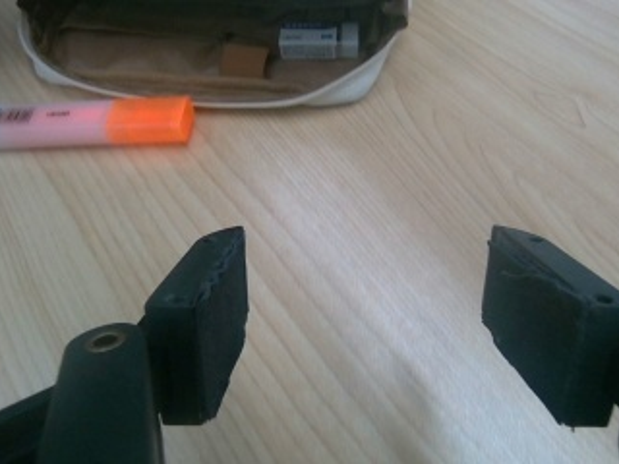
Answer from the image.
The orange highlighter at (80, 122): more than 40 cm from the lens or not?
Answer:
No.
Which of pixel (525, 136) and pixel (190, 22) is at the front, depth-wise?
Answer:
Pixel (525, 136) is the nearer one.
Range to pixel (337, 420)?
Answer:
Maybe 15.0 cm.
I want to know how far pixel (204, 124) is from the camera.
Answer:
About 22.6 cm from the camera.
Along the viewing direction, how far away is pixel (206, 213)?
Answer:
Close to 19.9 cm.
Identify the one closer to the camera: pixel (188, 316) or pixel (35, 118).
Answer:
Pixel (188, 316) is nearer the lens.
Between the orange highlighter at (80, 122) and pixel (190, 22), how far is it?
Answer:
I'd say 9.3 cm.
